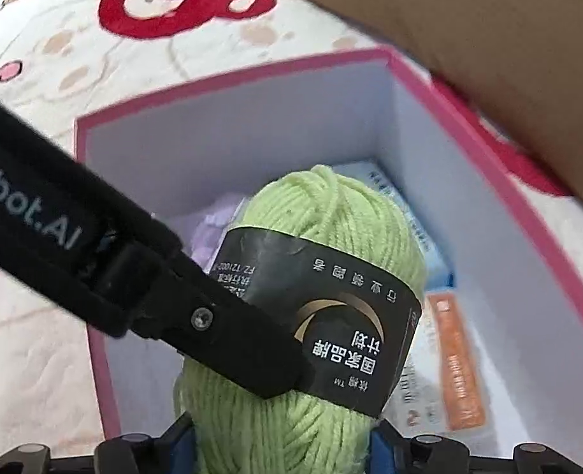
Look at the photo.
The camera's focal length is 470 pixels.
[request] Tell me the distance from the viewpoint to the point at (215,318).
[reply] 10.5 centimeters
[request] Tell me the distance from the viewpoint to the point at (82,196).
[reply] 6.5 centimeters
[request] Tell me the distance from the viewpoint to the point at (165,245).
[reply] 7.5 centimeters
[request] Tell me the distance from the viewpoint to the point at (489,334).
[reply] 26.4 centimeters
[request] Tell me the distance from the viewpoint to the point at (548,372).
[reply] 21.0 centimeters
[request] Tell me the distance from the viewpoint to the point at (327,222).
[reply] 13.2 centimeters
